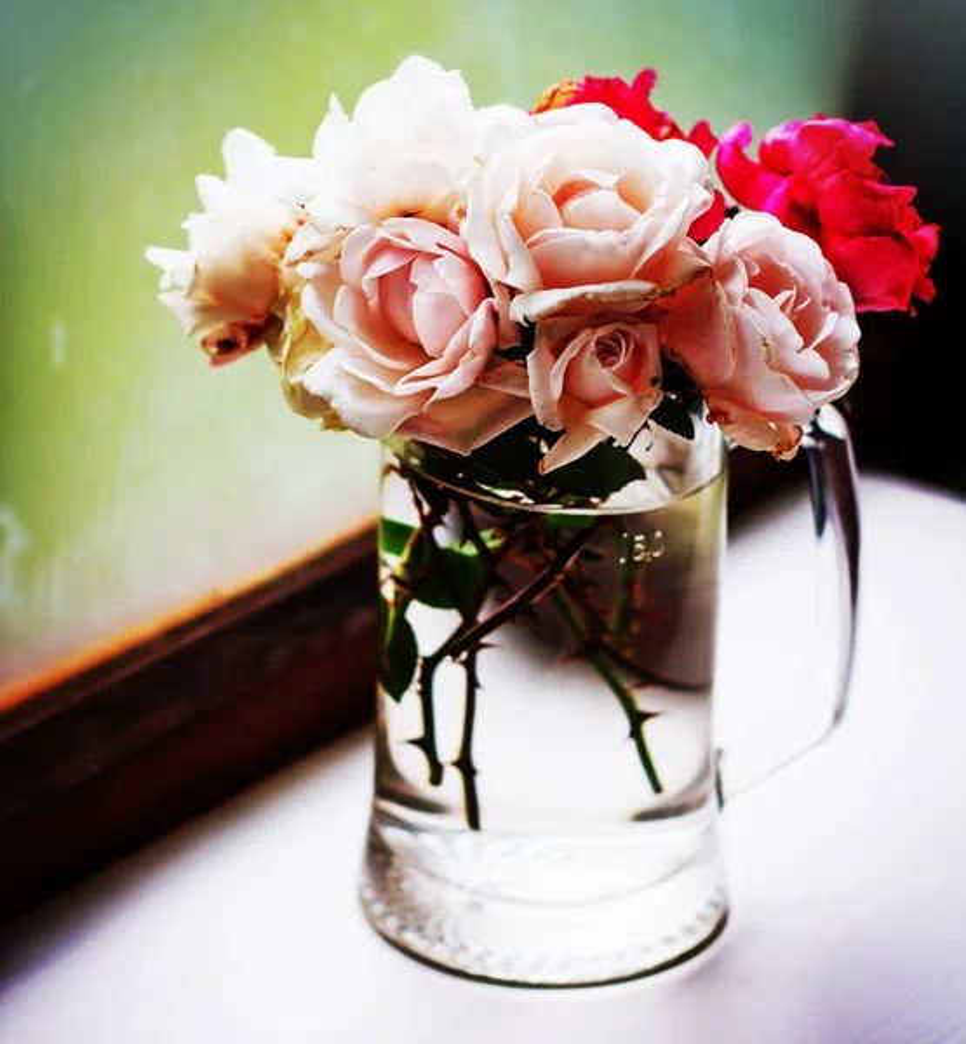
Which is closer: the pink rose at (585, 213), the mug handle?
the pink rose
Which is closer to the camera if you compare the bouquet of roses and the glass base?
the bouquet of roses
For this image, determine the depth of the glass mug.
about 56.6 centimetres
